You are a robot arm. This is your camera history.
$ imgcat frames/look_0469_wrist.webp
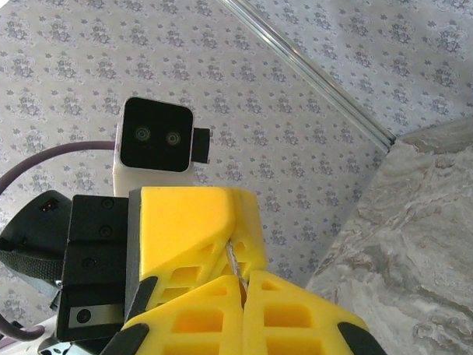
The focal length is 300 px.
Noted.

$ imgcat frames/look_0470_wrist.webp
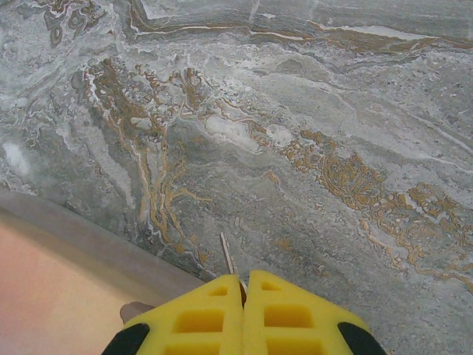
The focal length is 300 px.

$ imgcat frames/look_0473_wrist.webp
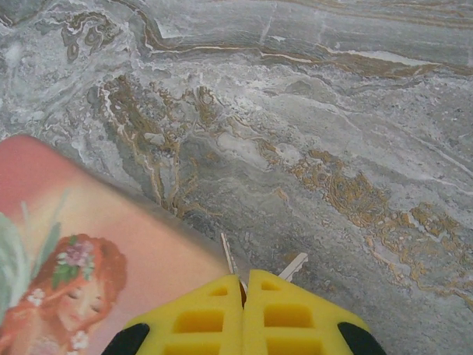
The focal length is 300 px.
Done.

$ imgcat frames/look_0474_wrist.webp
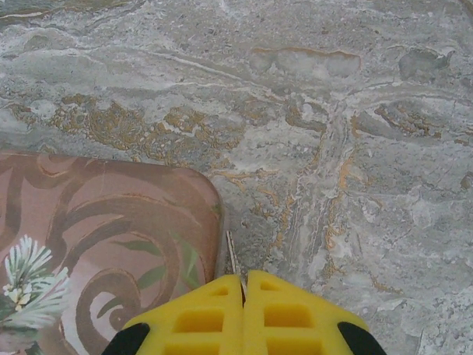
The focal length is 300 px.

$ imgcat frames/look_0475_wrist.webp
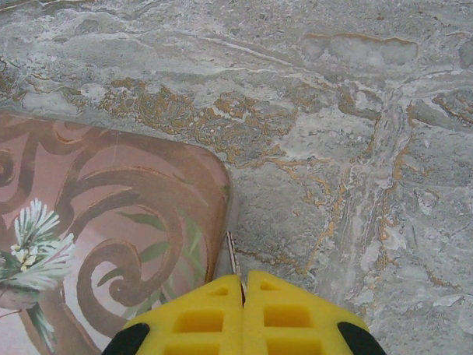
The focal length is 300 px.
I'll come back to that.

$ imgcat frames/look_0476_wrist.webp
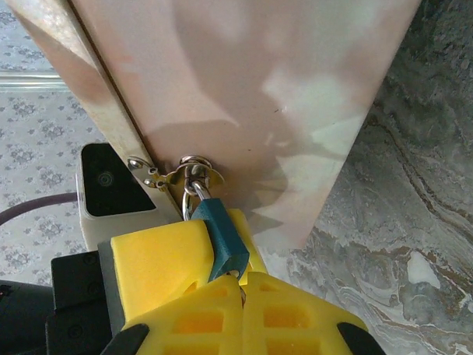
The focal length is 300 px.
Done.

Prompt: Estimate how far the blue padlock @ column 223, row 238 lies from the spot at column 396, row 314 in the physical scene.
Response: I get 14.5 cm.

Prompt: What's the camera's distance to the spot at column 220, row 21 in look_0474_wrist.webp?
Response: 19.8 cm from the camera.

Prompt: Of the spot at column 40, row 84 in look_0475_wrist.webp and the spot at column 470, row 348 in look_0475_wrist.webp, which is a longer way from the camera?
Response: The spot at column 40, row 84 in look_0475_wrist.webp, it's more distant.

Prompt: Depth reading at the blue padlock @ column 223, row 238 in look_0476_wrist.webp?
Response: Approximately 9.5 cm.

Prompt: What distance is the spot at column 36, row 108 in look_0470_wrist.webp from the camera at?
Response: Depth: 22.5 cm.

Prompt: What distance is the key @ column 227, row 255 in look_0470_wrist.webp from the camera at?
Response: Around 17.7 cm.

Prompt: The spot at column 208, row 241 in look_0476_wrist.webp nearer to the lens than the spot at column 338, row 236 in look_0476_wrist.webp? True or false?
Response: true

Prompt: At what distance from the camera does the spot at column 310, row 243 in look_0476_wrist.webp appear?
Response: Close to 30.1 cm.

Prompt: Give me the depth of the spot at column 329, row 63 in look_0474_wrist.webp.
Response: 19.0 cm.

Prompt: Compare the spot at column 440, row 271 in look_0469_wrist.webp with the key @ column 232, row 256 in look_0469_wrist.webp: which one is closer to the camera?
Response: The key @ column 232, row 256 in look_0469_wrist.webp is the nearer one.

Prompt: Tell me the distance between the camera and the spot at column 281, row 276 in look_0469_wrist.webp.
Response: 78.1 cm.

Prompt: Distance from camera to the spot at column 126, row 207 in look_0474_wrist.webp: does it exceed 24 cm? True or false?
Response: false

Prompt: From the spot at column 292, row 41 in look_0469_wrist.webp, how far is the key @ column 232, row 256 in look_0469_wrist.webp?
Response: Roughly 81.5 cm in a straight line.

